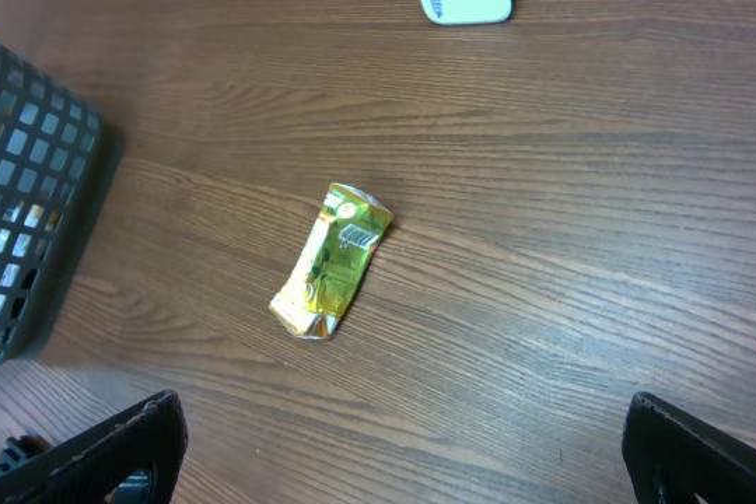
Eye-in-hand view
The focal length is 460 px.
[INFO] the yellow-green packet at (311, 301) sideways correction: left 7.8 cm
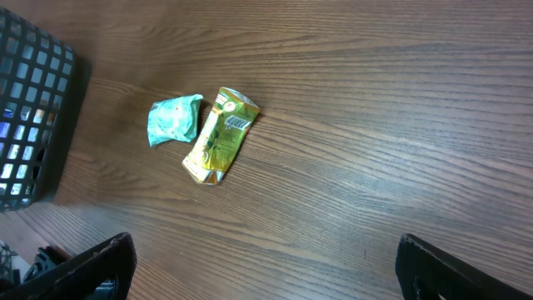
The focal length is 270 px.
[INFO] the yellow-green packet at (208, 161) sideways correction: left 7.7 cm
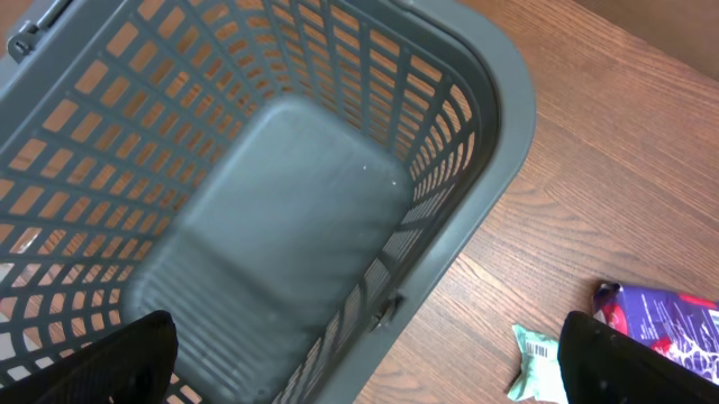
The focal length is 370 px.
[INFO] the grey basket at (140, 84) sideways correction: left 18.3 cm
